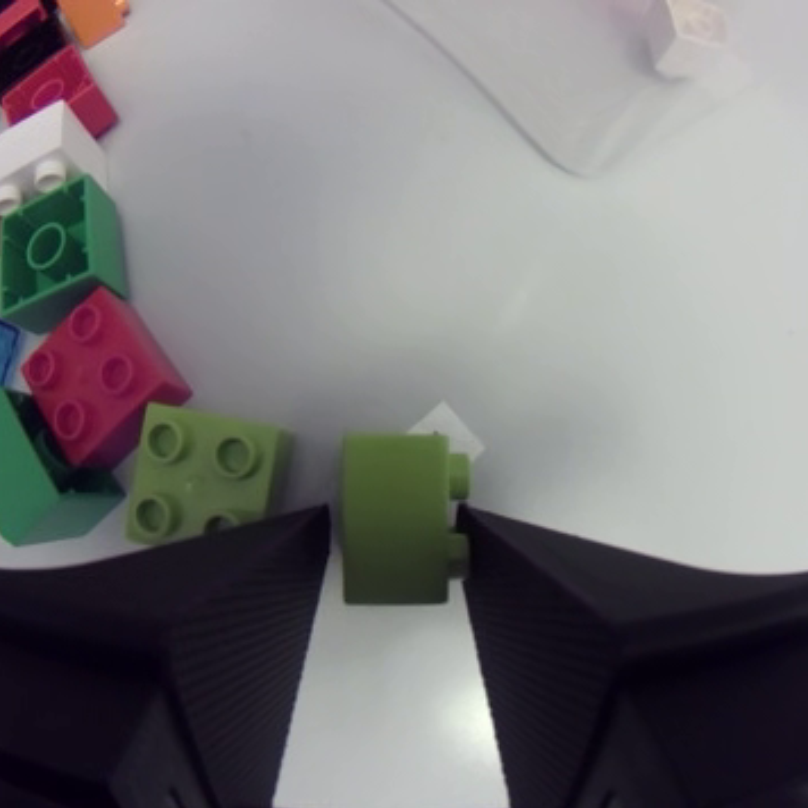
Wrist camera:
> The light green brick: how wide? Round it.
About 2 centimetres.
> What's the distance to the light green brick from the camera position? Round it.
The depth is 9 centimetres.
